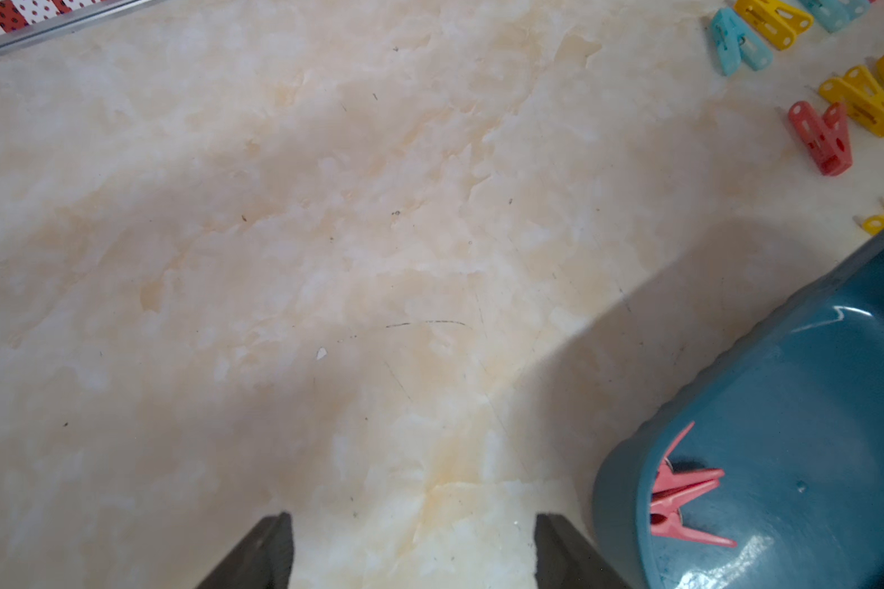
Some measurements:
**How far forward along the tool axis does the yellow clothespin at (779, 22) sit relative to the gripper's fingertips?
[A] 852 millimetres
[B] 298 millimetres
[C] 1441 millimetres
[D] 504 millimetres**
B

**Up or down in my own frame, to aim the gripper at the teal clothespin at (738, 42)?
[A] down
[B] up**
B

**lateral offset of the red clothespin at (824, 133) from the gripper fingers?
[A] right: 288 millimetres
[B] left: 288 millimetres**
A

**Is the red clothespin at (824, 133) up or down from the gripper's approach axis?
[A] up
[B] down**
A

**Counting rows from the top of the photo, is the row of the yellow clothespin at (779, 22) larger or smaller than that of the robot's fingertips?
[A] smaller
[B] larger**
A

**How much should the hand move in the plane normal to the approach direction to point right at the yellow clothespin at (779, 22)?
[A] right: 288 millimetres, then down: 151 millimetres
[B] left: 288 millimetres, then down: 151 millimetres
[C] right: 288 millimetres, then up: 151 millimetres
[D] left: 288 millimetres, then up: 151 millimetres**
C

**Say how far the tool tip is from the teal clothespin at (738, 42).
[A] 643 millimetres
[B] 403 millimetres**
B

